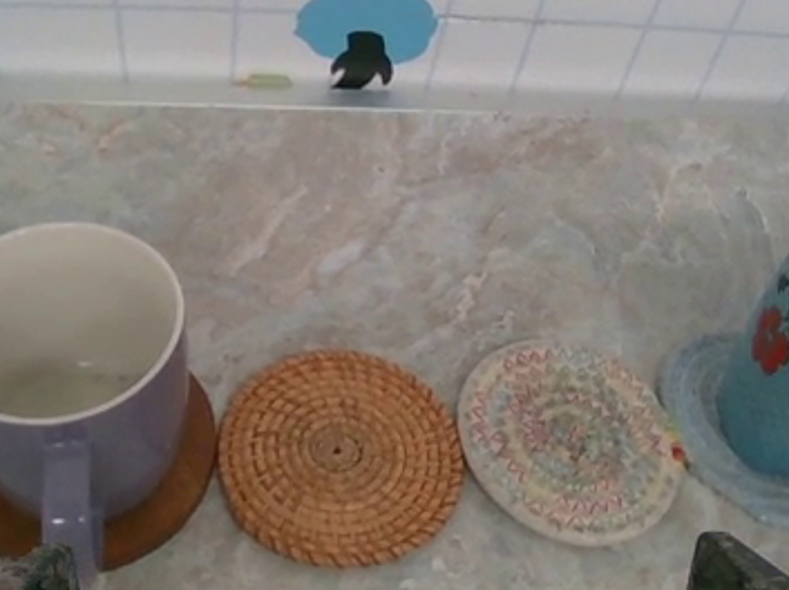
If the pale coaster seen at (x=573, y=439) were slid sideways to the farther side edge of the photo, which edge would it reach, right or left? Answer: Left
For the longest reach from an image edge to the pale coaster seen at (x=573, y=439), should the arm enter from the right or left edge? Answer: Left
